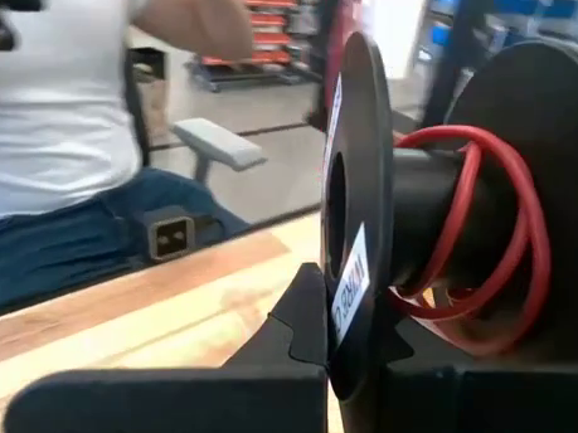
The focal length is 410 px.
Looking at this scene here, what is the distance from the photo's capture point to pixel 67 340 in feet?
1.126

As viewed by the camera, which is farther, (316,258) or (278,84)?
(278,84)

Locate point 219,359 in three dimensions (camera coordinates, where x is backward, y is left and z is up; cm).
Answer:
(-34.6, 5.9, -12.1)

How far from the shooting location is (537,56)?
0.295ft

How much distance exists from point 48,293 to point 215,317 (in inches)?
6.32

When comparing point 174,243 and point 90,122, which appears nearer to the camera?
point 174,243

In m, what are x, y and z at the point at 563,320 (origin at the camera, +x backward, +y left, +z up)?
(-0.079, -0.054, -0.020)

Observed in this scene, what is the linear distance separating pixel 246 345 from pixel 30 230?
2.312 feet

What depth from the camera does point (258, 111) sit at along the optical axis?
10.657ft

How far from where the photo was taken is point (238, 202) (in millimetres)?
2113

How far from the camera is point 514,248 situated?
88 mm

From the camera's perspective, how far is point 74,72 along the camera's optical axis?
2.038ft

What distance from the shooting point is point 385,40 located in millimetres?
4030

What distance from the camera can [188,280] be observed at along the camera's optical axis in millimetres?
422

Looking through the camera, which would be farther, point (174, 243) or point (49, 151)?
point (49, 151)

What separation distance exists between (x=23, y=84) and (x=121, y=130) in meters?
0.176

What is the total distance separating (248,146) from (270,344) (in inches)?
34.34
